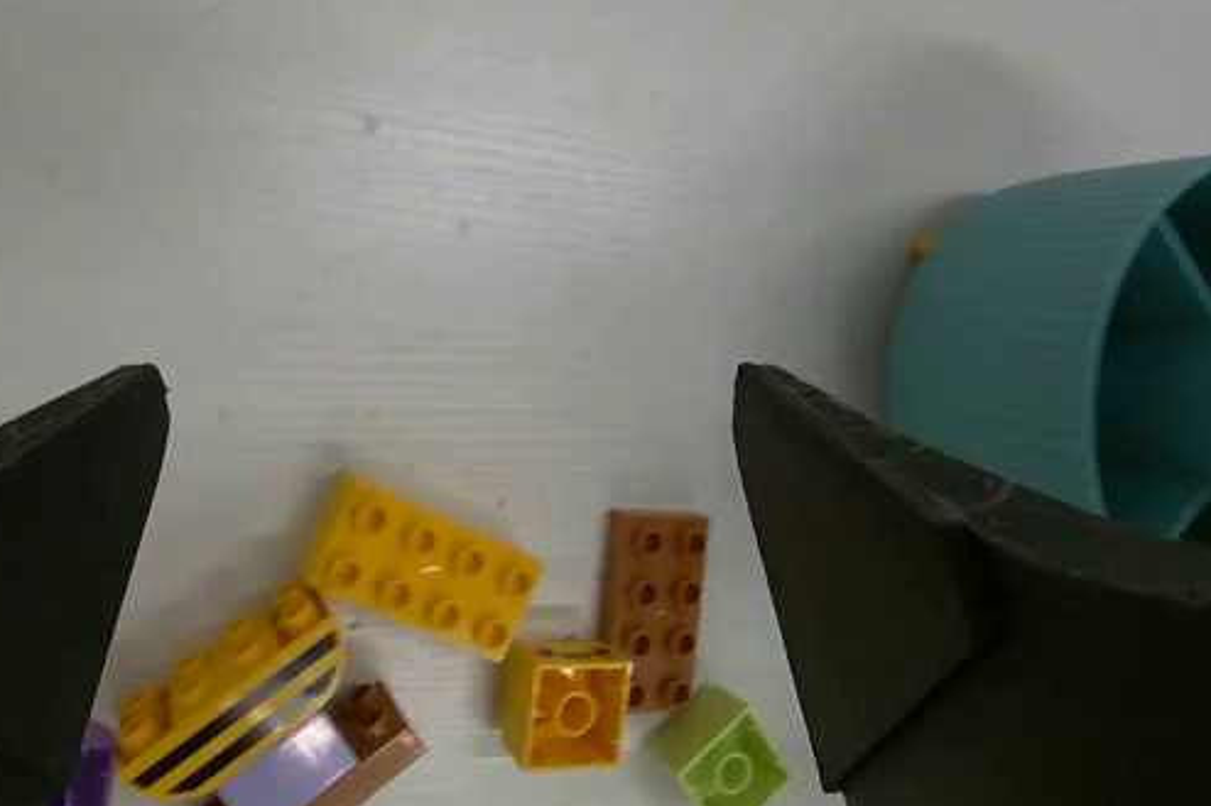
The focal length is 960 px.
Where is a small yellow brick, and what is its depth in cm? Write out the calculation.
Position in the image: (565, 701)
Endpoints: (498, 705), (628, 705)
Size in pixels = 628 - 498 = 130 px
Physical size ≈ 3.9 cm
Depth = focal length × physical size / size in pixels = 960 × 3.9 / 130 = 28.8 cm
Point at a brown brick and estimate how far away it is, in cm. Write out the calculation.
Position in the image: (655, 603)
Endpoints: (640, 712), (658, 509)
Size in pixels = √((658 - 640)² + (712 - 509)²) = 204 px
Physical size ≈ 6.4 cm
Depth = focal length × physical size / size in pixels = 960 × 6.4 / 204 = 30.1 cm
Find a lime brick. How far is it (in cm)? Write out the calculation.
Position in the image: (719, 760)
Endpoints: (681, 790), (762, 725)
Size in pixels = √((762 - 681)² + (790 - 725)²) = 104 px
Physical size ≈ 3.3 cm
Depth = focal length × physical size / size in pixels = 960 × 3.3 / 104 = 30.5 cm
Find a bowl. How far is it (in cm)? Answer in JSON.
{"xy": [1062, 341], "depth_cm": 26.5}
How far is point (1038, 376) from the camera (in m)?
0.27
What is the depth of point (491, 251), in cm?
29.8
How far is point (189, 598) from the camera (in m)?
0.27
